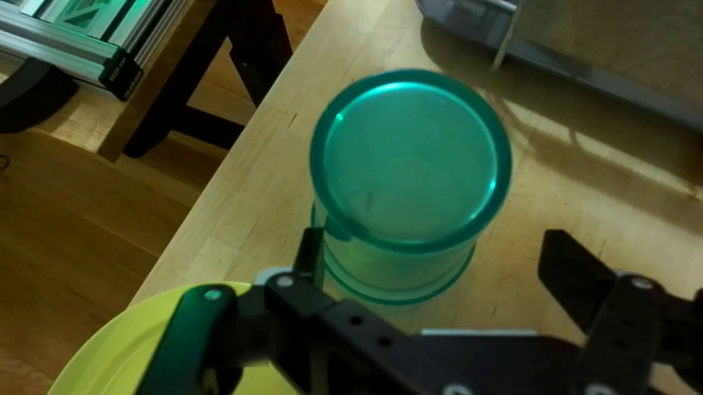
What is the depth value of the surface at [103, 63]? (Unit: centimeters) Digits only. 36.1
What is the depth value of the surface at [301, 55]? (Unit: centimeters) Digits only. 30.6
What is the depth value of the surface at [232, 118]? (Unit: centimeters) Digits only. 126.6
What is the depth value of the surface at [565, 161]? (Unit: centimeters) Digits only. 27.4
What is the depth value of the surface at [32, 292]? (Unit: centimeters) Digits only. 117.0
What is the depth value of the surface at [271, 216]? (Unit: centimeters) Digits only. 26.6
